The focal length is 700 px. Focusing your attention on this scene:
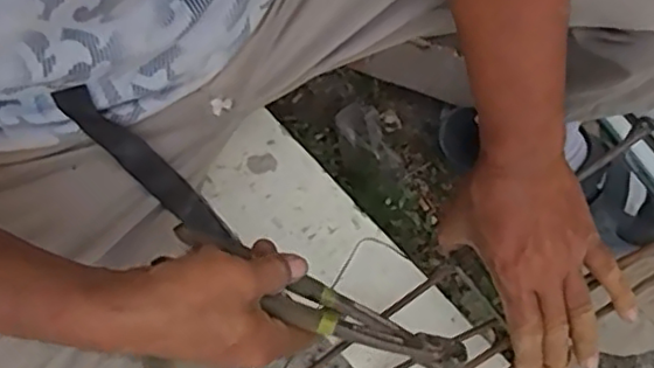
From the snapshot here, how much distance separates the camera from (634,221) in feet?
2.512

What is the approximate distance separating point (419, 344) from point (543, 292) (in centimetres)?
9.3

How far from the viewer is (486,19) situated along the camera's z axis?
414mm

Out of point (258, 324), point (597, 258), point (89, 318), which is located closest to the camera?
point (89, 318)

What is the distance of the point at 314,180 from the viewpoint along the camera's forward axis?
1.984ft

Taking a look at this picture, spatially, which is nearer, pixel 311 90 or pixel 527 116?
pixel 527 116

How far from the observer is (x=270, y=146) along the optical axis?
0.614m

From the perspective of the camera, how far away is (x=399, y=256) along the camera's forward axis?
22.93 inches

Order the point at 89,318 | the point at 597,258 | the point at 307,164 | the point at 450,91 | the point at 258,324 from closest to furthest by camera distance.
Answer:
the point at 89,318
the point at 258,324
the point at 597,258
the point at 307,164
the point at 450,91

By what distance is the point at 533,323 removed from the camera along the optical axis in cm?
47.8

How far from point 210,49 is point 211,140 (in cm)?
10.4

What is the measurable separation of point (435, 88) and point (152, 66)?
0.522m

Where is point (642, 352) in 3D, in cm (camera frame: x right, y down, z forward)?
(36.1, 19.2, 78.5)

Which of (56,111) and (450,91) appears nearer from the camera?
(56,111)

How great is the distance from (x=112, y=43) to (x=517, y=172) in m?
0.263

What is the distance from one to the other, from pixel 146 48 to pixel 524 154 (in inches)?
9.59

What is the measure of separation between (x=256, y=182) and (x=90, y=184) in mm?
150

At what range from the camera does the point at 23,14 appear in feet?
1.016

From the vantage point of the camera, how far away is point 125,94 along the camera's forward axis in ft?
1.400

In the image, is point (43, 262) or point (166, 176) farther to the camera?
point (166, 176)

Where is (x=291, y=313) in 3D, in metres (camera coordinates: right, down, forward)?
(-0.023, 0.085, 0.460)

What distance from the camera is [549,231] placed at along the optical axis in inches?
18.61

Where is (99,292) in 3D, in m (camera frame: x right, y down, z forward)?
(-0.128, 0.061, 0.400)
